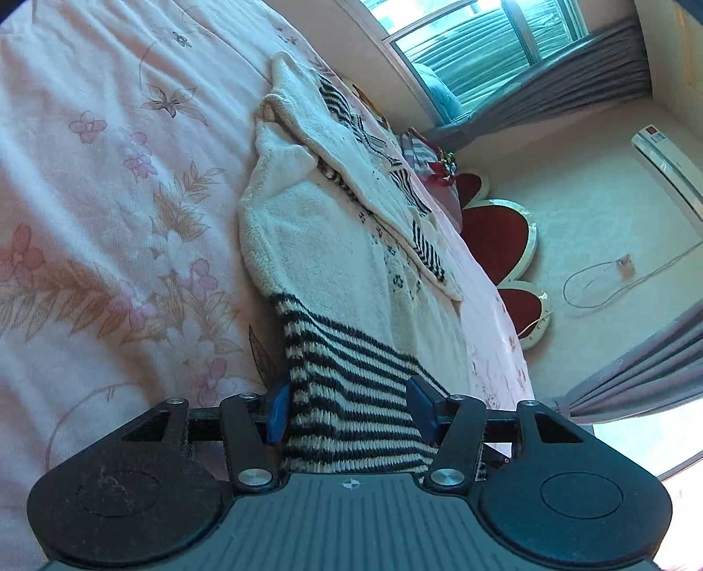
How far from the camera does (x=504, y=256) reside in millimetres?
1791

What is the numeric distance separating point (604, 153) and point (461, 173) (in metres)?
1.14

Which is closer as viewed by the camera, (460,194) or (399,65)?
(399,65)

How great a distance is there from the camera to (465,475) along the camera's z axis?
2.39 inches

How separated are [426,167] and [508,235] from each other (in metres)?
0.66

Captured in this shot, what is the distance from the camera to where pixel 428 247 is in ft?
1.42

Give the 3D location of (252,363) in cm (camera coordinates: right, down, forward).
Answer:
(-4.8, 2.7, 14.9)

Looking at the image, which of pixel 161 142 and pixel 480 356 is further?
pixel 480 356

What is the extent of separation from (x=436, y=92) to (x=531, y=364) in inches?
79.04

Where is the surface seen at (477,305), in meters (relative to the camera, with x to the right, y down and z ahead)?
(0.258, 0.002, 0.646)

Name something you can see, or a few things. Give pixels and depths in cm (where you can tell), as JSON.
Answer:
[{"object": "striped hem", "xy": [352, 378]}, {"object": "cream knit sweater", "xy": [334, 246]}, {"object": "pink floral bedspread", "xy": [88, 211]}, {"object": "red padded headboard", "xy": [497, 229], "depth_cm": 188.4}]

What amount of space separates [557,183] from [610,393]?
1.44 m

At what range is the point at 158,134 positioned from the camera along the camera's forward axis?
139mm

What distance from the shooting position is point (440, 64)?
2102 millimetres

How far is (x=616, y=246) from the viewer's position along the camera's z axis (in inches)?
55.34

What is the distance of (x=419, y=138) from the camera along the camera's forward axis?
1799 millimetres

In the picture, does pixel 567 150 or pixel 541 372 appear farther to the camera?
pixel 567 150

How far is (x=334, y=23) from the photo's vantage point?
132.4 cm
